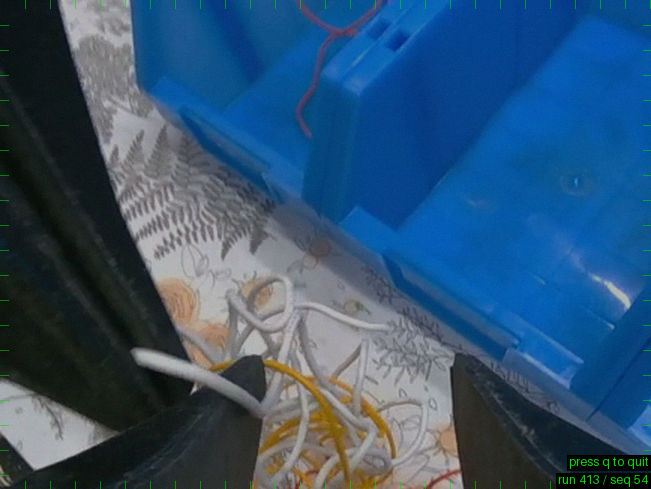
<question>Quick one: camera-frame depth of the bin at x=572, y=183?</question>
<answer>Close to 322 mm.</answer>
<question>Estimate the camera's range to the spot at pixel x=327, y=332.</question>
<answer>Close to 321 mm.</answer>
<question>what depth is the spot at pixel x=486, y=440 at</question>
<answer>The depth is 107 mm.</answer>
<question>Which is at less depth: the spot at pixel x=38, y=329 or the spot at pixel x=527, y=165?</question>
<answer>Looks like the spot at pixel x=38, y=329.</answer>
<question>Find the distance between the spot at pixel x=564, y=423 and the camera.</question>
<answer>It's 94 mm away.</answer>
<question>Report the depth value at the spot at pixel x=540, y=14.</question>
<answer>Roughly 326 mm from the viewpoint.</answer>
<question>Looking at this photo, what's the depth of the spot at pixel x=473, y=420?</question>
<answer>The depth is 119 mm.</answer>
